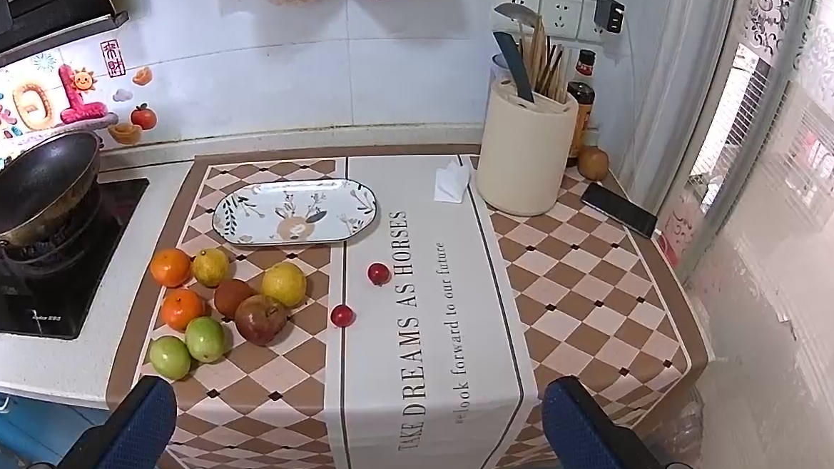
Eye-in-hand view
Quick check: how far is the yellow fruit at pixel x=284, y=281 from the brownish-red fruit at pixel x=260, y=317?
6.7 centimeters
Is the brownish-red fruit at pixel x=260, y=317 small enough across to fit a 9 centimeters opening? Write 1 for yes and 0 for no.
1
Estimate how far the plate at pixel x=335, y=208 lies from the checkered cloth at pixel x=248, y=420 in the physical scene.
38.9 centimeters
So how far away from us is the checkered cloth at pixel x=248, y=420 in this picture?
53.1 centimeters
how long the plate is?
28.4 centimeters
